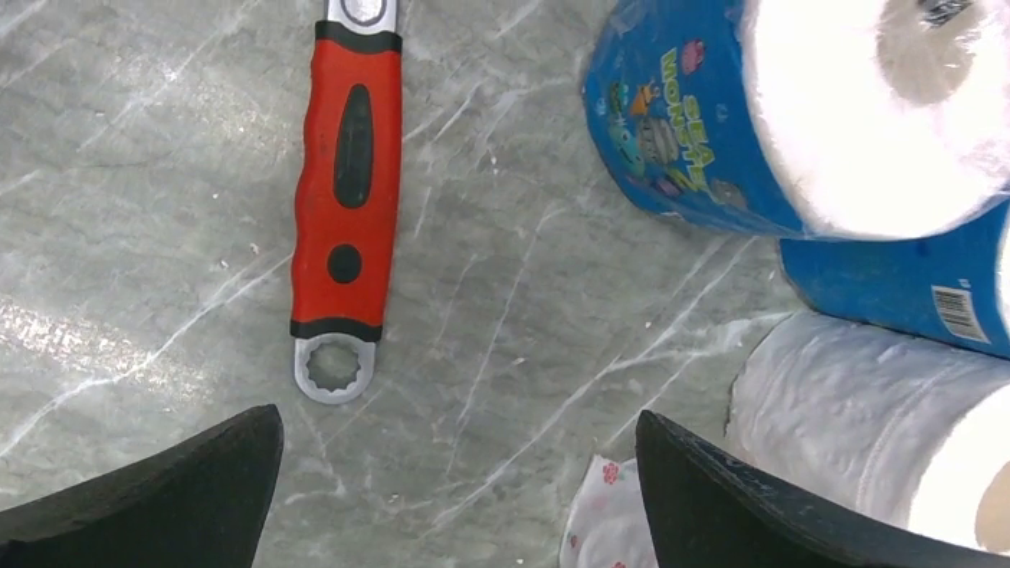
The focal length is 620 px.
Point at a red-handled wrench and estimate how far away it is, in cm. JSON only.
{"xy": [354, 115], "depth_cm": 21.1}
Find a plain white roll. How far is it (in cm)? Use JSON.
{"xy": [934, 434], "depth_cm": 21.1}
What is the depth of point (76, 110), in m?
0.203
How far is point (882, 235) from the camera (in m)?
0.177
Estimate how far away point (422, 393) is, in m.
0.260
